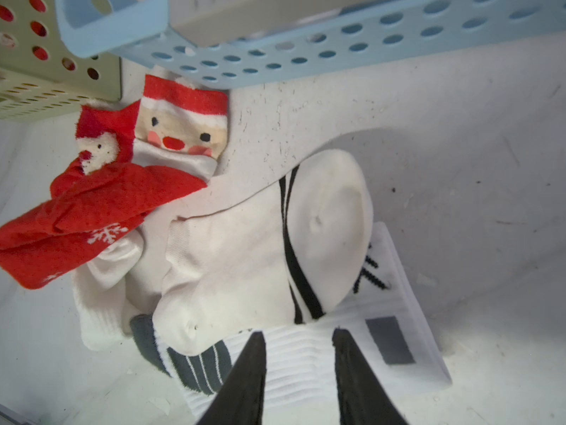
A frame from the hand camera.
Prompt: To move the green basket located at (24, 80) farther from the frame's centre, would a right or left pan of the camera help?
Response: Right.

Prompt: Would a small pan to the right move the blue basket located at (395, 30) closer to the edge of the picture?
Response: No.

